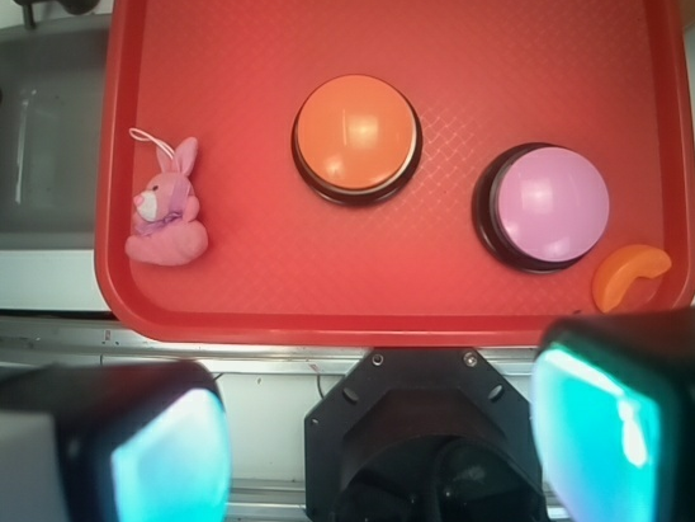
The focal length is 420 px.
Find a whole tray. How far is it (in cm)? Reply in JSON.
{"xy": [392, 0], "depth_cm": 29.4}
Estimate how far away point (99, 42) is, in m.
0.291
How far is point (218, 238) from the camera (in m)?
0.283
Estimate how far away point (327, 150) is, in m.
0.252
